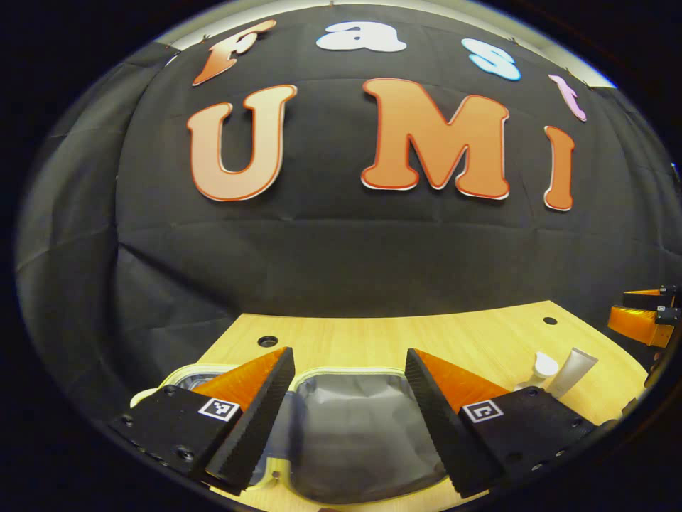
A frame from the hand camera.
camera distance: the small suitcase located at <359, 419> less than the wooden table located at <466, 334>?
Yep.

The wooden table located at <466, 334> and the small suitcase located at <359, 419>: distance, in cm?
Approximately 37.0 cm.

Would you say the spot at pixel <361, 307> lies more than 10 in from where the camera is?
Yep.

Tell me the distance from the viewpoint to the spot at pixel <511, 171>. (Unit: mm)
Approximately 424 mm.

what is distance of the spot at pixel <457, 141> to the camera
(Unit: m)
Approximately 0.402 m.

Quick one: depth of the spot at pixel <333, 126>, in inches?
Approximately 16.2 in.

